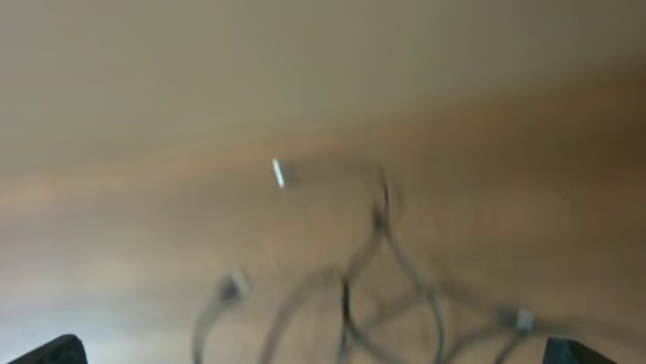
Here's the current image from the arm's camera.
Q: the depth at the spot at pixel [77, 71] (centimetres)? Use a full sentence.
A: Relative to the camera, the spot at pixel [77, 71] sits at a depth of 49.5 centimetres.
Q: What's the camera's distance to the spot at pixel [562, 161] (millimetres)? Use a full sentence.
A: Along the camera's viewing axis, the spot at pixel [562, 161] is 515 millimetres out.
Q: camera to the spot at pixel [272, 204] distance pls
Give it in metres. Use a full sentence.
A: The spot at pixel [272, 204] has a depth from the camera of 0.546 metres.
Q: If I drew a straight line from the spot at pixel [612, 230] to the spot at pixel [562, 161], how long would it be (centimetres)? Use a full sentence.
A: The spot at pixel [612, 230] and the spot at pixel [562, 161] sit about 9.1 centimetres from each other.
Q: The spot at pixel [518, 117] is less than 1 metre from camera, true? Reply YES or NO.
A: YES
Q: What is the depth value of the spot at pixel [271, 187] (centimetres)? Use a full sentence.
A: The spot at pixel [271, 187] appears at a camera distance of 55.8 centimetres.
